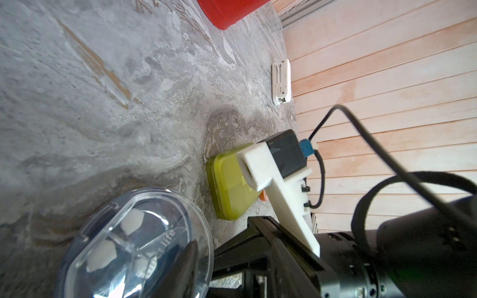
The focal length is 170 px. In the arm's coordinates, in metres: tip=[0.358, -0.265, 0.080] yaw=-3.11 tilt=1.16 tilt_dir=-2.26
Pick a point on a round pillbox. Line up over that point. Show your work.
Round pillbox: at (134, 245)
Where the gripper would land: (180, 238)
Error right in the picture ≈ -0.029 m
Error up in the picture ≈ 0.000 m
Picture right, in the arm's axes = (cos(yaw), sin(yaw)) = (cos(-3.11), sin(-3.11)) = (-1.000, -0.032)
Picture up, in the arm's axes = (-sin(yaw), cos(yaw)) = (0.032, -1.000)
Move = error right · picture right + error up · picture up = -0.029 · (-1.000, -0.032) + 0.000 · (0.032, -1.000) = (0.029, 0.001) m
Goal = tip + move = (0.358, -0.265) + (0.029, 0.001) = (0.387, -0.264) m
Distance to move = √(0.029² + 0.001²) = 0.029 m
Lined up to begin with (within 0.02 m)? 0.029 ≥ 0.02, so no
